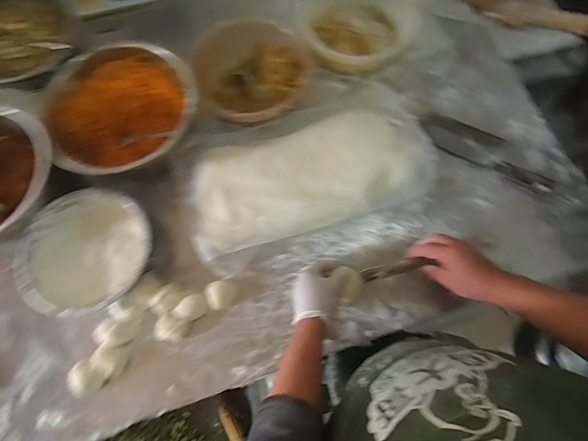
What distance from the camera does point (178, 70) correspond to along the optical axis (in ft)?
2.137

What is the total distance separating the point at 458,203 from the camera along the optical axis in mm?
655

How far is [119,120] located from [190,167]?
202mm

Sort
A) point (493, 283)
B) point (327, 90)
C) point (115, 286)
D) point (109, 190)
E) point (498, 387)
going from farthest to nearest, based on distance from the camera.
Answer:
point (327, 90)
point (109, 190)
point (115, 286)
point (493, 283)
point (498, 387)

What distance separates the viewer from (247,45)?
0.717 m

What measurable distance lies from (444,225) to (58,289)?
726 mm

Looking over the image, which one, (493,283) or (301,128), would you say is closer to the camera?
(493,283)

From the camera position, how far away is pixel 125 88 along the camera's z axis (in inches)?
26.98

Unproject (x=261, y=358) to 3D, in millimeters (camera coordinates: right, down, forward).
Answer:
(-59, 248, 592)

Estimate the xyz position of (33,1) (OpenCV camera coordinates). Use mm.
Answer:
(-497, -416, 625)

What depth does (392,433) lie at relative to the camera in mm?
290

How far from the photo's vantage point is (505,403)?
0.855ft

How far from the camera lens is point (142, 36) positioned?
36.50 inches

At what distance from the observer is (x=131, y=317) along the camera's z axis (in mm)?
597

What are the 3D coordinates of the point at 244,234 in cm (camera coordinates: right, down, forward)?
(-9.0, 2.5, 60.2)

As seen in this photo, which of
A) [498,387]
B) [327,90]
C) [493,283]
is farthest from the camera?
[327,90]

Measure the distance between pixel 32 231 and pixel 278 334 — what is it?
0.487 meters

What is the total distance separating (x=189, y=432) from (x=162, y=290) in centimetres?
50.9

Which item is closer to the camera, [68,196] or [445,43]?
[68,196]

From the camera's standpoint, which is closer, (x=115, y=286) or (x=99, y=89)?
(x=115, y=286)

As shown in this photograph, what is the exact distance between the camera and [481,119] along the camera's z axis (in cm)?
72.6

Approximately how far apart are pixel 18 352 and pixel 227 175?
1.669 feet

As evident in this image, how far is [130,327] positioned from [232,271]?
8.27 inches
